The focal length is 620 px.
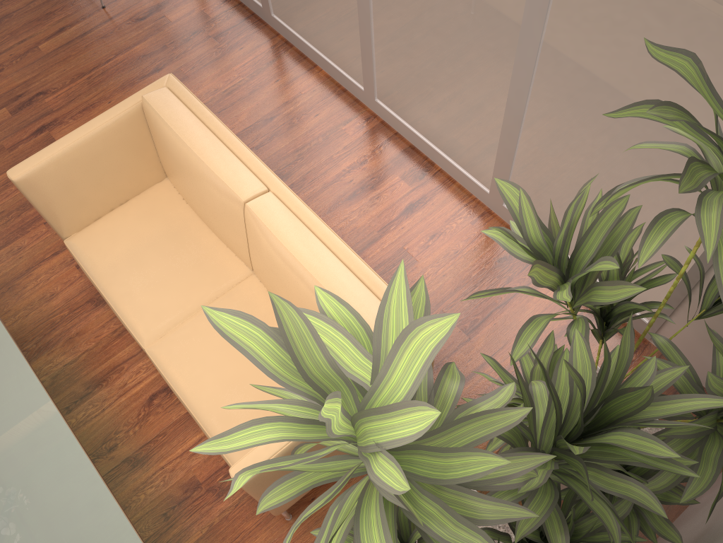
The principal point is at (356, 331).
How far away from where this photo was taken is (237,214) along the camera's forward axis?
2.56 m

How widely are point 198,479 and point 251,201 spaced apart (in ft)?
4.21

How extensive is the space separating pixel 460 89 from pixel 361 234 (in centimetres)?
89

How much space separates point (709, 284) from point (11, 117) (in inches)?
159

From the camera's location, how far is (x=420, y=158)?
357 centimetres

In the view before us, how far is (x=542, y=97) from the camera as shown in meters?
2.52

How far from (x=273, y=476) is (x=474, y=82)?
193 cm

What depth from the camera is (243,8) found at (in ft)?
13.9

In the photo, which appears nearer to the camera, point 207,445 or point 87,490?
point 207,445

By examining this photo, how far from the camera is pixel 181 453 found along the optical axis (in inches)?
114

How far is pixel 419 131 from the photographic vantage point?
11.3 ft

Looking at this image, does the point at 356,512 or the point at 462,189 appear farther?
the point at 462,189

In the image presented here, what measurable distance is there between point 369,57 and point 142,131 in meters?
1.29

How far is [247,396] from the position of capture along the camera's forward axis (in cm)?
255

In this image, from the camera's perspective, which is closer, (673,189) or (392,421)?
(392,421)

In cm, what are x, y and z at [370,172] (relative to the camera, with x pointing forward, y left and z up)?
(354, -8, 90)

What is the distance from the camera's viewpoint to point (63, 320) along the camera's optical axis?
10.7ft

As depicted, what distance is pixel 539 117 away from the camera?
2.61m

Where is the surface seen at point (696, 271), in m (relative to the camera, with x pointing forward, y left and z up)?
(2.44, -1.33, 0.24)

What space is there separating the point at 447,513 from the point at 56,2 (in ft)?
15.8

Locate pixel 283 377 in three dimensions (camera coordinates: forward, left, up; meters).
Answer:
(1.01, 0.12, -0.07)

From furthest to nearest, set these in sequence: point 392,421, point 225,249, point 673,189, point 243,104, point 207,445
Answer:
1. point 243,104
2. point 225,249
3. point 673,189
4. point 207,445
5. point 392,421

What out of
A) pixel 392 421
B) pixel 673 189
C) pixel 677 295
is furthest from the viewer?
pixel 677 295
